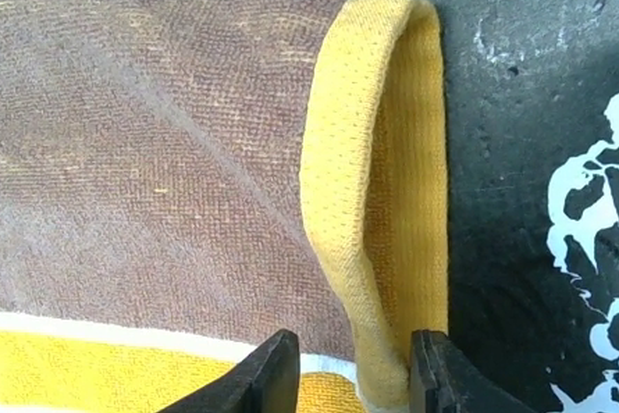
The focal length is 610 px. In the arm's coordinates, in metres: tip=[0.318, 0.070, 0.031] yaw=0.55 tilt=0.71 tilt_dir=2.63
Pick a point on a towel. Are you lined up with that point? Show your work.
Towel: pixel (121, 168)
Where the gripper would land if lowered vertically: (355, 339)
Gap right in the image: about -0.076 m
Gap up in the image: about 0.038 m
Image right, in the arm's axes = (cos(yaw), sin(yaw)) = (cos(0.55), sin(0.55)) = (0.853, 0.523)
Image up, in the arm's axes = (-sin(yaw), cos(yaw)) = (-0.523, 0.853)
Move = gap right * image right + gap up * image up = -0.076 * (0.853, 0.523) + 0.038 * (-0.523, 0.853) = (-0.085, -0.007) m
New position = tip + move = (0.318, 0.070) + (-0.085, -0.007) = (0.233, 0.063) m
Distance to move = sqrt((-0.085)^2 + (-0.007)^2) = 0.085 m
Lined up (within 0.02 m)? 0.085 >= 0.02, so no
